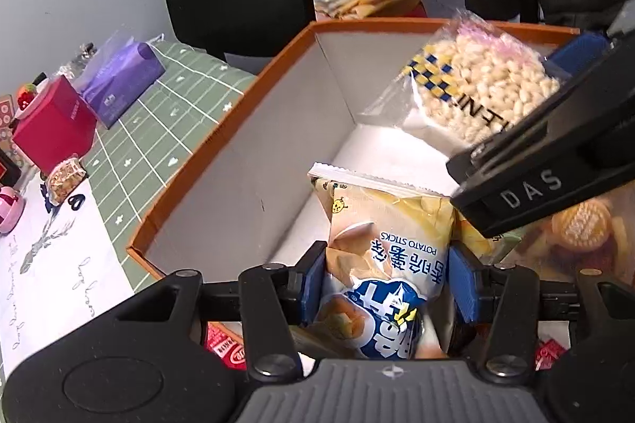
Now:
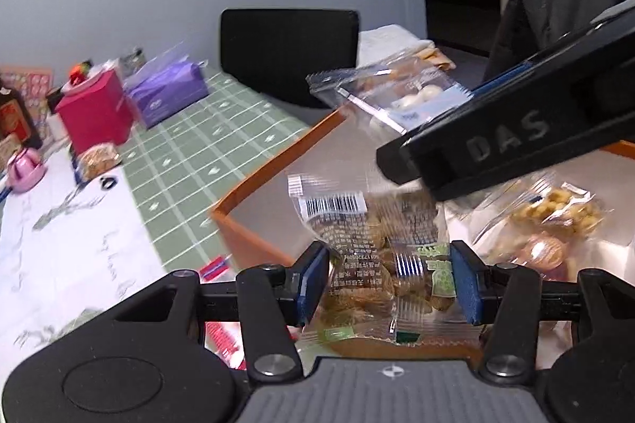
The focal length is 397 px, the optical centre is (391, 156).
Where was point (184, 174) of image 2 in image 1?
[145, 172]
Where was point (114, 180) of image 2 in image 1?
[81, 197]
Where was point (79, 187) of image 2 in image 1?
[53, 213]
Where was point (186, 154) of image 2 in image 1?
[146, 148]
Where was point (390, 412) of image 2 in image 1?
on the gripper
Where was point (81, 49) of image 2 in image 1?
[32, 64]
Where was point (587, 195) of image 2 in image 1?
hidden
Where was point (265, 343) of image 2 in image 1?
on the gripper
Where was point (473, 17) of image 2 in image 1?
out of view
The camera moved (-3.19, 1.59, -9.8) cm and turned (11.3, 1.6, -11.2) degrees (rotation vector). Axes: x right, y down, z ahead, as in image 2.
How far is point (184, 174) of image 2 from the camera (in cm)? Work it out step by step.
Match in image 1: (145, 172)
Lens distortion: too large to triangulate
Depth by eye ≈ 51.1 cm
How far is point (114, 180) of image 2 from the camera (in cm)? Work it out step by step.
Match in image 1: (81, 197)
Lens distortion: too large to triangulate
Depth by eye ≈ 51.6 cm
